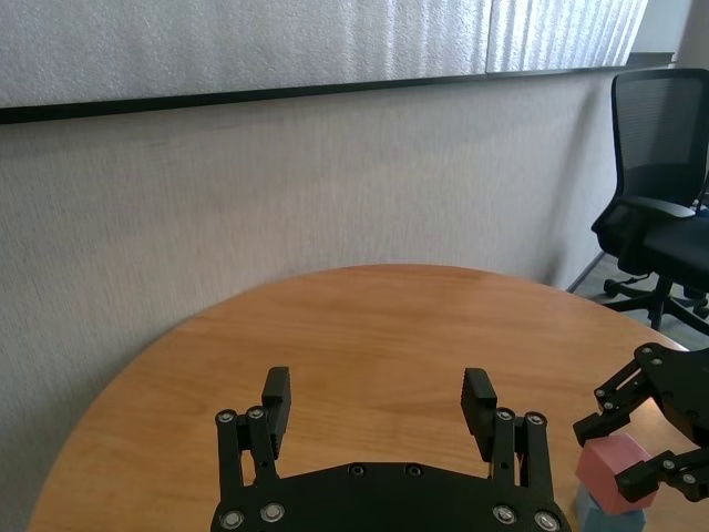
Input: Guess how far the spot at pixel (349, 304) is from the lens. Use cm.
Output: about 54.8 cm
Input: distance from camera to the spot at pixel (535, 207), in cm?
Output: about 138.7 cm
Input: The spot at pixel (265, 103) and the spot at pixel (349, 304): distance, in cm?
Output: about 26.5 cm
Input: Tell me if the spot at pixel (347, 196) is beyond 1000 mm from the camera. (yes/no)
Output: no
